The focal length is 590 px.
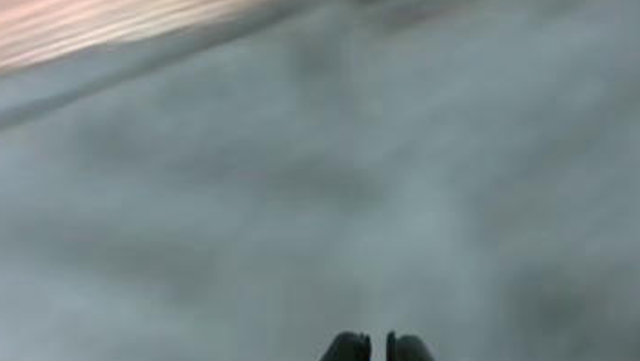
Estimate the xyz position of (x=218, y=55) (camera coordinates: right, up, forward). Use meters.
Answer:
(-0.025, 0.031, 0.148)

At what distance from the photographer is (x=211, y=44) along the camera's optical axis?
148mm

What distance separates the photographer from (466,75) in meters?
0.12

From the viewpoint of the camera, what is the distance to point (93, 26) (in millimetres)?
164

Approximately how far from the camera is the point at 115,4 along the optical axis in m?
0.16

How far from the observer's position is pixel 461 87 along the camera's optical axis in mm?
126

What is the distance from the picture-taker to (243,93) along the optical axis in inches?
5.86

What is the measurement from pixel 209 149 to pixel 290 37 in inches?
1.52

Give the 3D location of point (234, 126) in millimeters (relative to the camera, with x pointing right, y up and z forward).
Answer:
(-21, 14, 152)

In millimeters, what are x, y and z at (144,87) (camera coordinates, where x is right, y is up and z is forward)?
(-46, 25, 159)

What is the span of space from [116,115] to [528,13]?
111 millimetres

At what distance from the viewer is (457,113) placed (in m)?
0.13

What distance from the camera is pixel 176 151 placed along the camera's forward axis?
0.529 feet

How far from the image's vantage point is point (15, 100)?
0.592 ft
